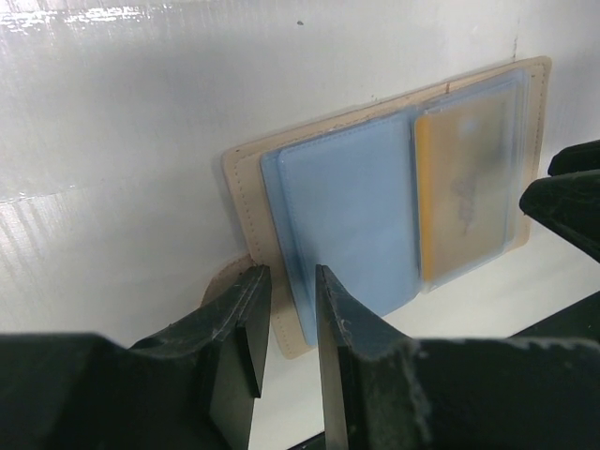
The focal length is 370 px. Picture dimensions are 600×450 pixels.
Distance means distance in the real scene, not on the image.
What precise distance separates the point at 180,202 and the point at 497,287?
200 millimetres

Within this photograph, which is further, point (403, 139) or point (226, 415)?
point (403, 139)

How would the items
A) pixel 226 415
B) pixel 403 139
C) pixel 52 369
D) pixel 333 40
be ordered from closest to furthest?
pixel 52 369 → pixel 226 415 → pixel 333 40 → pixel 403 139

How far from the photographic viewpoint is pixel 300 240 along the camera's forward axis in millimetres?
147

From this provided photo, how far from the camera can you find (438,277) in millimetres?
193

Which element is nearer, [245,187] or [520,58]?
[245,187]

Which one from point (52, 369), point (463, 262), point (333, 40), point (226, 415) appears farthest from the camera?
point (463, 262)

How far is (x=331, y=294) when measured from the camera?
104 mm

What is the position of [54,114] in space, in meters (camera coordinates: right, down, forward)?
(-0.071, -0.032, 0.103)

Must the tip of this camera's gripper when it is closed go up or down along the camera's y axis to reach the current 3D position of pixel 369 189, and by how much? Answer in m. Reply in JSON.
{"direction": "up", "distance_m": 0.032}

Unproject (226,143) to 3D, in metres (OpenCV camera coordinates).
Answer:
(-0.027, -0.029, 0.126)

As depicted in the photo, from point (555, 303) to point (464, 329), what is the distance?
0.093 m

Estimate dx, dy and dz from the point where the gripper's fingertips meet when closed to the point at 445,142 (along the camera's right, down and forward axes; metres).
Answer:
(0.066, -0.054, 0.009)

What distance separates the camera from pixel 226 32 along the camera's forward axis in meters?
0.113

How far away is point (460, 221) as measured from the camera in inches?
7.13

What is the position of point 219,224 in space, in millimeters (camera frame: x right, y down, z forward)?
(-31, -2, 136)

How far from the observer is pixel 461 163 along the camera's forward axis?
16.7 cm

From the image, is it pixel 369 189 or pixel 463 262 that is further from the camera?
pixel 463 262

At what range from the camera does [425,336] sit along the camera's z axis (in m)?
0.218

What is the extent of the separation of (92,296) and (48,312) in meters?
0.014

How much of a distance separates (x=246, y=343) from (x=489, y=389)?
6.7cm

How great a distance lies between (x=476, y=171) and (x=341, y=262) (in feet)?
0.258

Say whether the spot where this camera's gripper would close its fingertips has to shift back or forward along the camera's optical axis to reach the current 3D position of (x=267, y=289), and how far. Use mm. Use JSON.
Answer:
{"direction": "back", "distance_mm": 18}

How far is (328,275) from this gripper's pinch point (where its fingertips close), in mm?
28

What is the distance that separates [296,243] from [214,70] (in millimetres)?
69

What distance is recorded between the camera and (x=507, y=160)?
18.1cm

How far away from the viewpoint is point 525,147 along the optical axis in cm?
18.4
